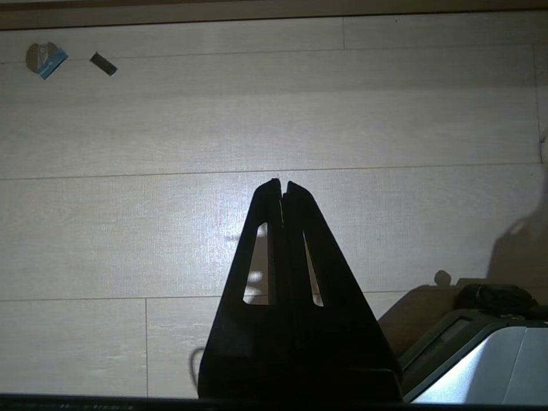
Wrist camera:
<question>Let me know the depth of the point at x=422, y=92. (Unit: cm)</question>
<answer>About 62.6 cm</answer>
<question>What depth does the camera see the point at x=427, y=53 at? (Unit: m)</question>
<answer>About 0.629 m</answer>
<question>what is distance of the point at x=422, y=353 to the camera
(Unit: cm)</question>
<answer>About 40.6 cm</answer>
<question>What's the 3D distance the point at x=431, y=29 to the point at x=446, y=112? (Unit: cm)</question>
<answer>About 14.0 cm</answer>
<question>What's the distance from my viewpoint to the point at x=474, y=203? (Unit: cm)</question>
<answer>About 62.0 cm</answer>
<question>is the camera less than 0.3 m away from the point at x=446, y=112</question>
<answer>Nope</answer>
